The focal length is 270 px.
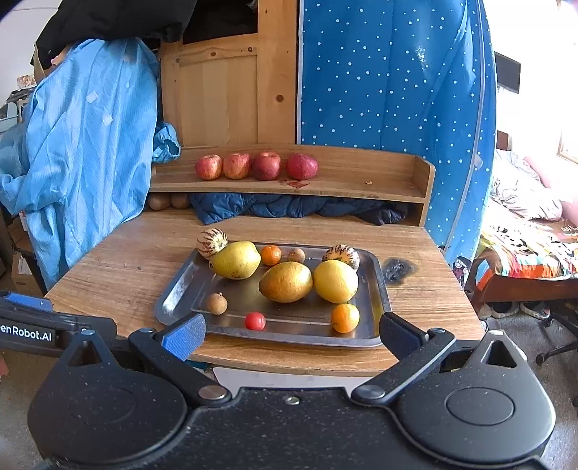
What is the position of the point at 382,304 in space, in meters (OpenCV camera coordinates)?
(0.115, 0.071, 0.328)

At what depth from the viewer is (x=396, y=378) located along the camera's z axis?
6.1 cm

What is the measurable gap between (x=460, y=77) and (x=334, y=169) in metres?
0.377

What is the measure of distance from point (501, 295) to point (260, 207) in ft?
4.110

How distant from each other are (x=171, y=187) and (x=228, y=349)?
0.428m

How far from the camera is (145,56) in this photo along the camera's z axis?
1.622 ft

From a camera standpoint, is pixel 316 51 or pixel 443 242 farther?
pixel 443 242

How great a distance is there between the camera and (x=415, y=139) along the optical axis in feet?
1.796

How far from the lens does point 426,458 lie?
0.034 metres

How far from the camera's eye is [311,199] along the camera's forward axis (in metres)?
0.559

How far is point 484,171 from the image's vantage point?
0.488 metres

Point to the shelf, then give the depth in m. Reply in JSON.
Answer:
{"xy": [361, 184], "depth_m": 0.558}

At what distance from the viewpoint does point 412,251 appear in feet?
1.508

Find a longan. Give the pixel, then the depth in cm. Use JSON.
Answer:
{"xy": [217, 303], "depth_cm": 32.0}

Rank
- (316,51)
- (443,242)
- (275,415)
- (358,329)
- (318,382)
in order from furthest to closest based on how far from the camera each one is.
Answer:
(443,242) > (316,51) > (358,329) > (318,382) > (275,415)

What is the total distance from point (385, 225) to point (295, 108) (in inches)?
12.95

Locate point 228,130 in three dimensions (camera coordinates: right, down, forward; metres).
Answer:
(-0.155, -0.290, 0.601)

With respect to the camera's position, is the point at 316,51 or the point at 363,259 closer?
the point at 363,259

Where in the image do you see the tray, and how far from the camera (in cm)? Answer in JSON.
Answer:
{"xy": [173, 304], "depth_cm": 33.9}

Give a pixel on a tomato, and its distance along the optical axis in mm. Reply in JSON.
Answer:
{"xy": [255, 320], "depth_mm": 302}

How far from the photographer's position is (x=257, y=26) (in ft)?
1.474

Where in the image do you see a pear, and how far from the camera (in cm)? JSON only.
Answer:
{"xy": [236, 260], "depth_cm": 36.8}
